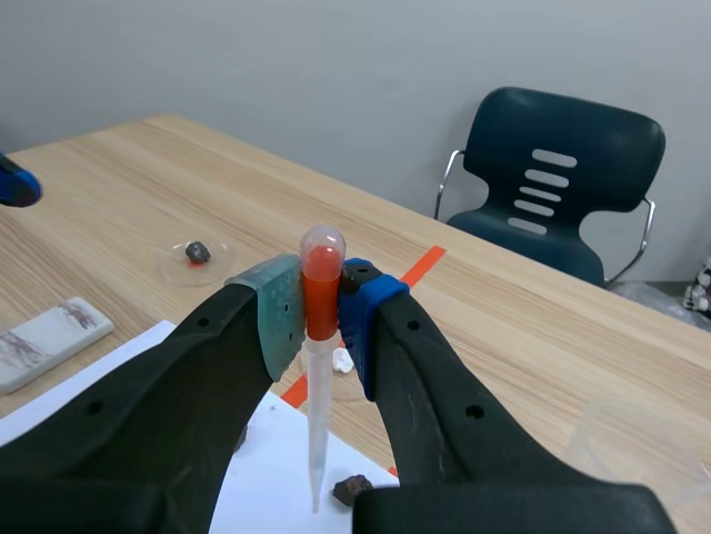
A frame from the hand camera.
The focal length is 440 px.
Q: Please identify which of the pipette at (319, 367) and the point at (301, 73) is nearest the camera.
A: pipette at (319, 367)
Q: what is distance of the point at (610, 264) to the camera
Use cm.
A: 153.6
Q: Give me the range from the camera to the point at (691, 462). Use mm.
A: 291
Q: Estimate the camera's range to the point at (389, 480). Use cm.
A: 35.1
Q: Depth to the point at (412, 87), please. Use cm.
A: 111.0
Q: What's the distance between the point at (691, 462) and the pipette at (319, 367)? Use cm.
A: 30.7
